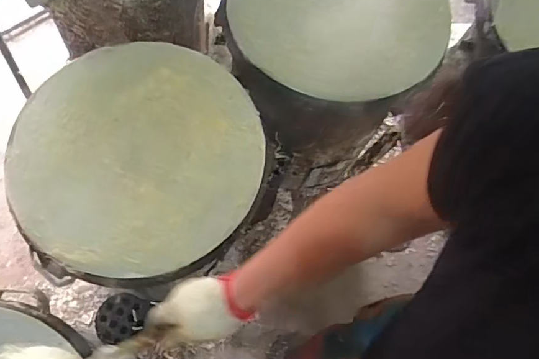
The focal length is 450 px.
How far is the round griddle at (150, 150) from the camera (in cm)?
69.8
